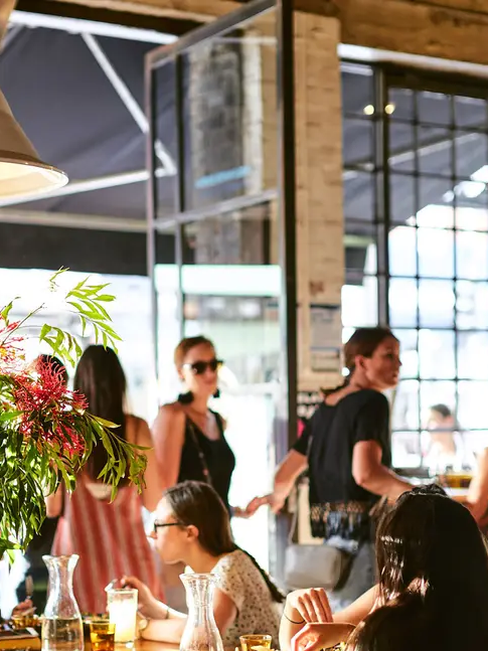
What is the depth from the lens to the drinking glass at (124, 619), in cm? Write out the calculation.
Edges: (121, 588), (121, 643)
Physical size parallel to the image plane ≈ 14.5 cm
Size in pixels = 643 − 588 = 55 px
Focal length ≈ 1220 px
Distance from the camera = focal length × physical size ÷ size in pixels = 1220 × 14.5 ÷ 55 = 321.6 cm
